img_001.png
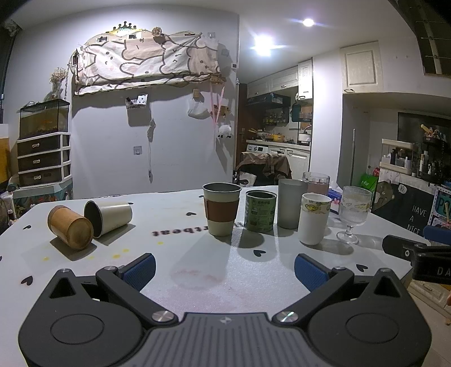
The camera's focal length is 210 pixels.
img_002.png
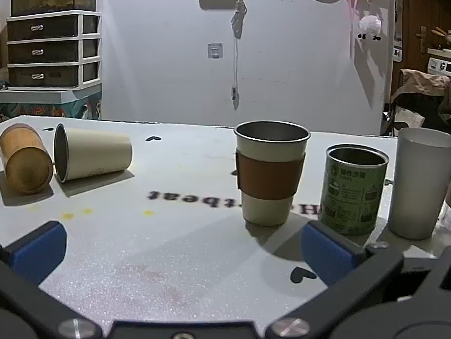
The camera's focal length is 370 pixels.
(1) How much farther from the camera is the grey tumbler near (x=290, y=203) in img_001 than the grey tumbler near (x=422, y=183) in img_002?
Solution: 6.2 inches
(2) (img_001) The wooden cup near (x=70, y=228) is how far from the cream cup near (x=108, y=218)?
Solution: 3.7 inches
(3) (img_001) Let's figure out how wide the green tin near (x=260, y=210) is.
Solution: 2.7 inches
